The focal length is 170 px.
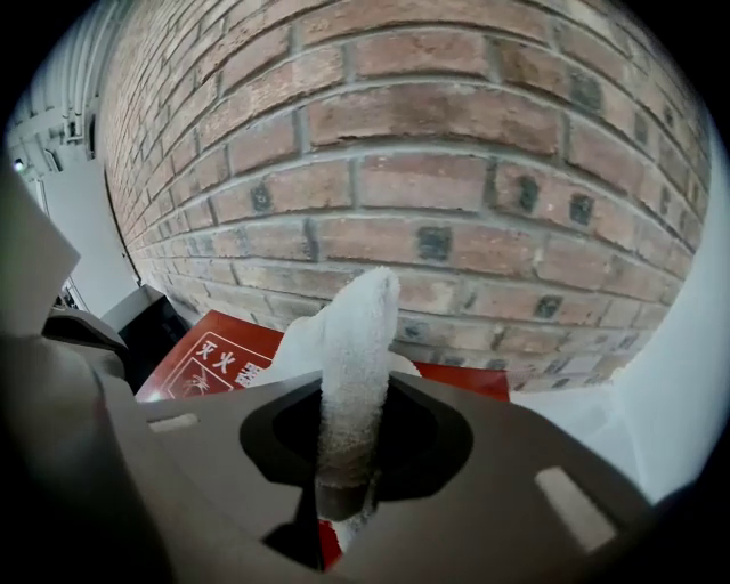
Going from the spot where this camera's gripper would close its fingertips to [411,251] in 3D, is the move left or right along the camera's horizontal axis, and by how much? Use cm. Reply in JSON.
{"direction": "right", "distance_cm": 5.6}

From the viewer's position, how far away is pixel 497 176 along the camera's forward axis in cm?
10.7

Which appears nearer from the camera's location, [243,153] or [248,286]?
[243,153]

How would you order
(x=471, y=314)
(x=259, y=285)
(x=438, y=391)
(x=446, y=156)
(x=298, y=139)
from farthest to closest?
(x=259, y=285), (x=471, y=314), (x=298, y=139), (x=446, y=156), (x=438, y=391)

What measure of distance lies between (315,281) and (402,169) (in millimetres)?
168

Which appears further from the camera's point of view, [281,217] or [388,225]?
[281,217]

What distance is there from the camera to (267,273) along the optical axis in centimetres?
25.0

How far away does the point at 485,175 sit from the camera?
0.111m

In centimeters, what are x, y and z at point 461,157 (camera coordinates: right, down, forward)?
(8.1, -10.6, 11.0)

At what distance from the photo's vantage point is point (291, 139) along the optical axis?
0.135m

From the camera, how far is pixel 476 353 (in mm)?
220

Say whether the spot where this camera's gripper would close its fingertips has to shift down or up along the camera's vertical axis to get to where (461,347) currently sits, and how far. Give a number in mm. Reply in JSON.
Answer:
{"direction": "down", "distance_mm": 34}

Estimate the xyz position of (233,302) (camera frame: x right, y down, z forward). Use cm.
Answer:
(-30.2, 3.7, 34.5)

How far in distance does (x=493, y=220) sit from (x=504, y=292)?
0.275 feet

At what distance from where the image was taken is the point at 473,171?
0.369 ft

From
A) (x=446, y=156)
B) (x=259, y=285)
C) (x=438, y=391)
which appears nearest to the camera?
(x=438, y=391)

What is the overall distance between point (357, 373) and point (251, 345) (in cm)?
13.7

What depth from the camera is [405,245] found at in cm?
16.8

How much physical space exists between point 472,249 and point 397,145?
0.384 feet

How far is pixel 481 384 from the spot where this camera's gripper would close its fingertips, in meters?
0.106

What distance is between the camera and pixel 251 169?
16.2 cm

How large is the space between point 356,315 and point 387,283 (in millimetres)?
26

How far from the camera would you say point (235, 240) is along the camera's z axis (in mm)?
233

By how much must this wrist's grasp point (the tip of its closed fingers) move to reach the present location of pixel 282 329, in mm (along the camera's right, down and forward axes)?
(-158, 33, 222)

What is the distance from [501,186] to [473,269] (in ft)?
0.274

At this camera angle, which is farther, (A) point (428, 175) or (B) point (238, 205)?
(B) point (238, 205)

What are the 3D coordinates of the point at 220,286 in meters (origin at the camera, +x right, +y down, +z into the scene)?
(-0.323, 0.000, 0.327)
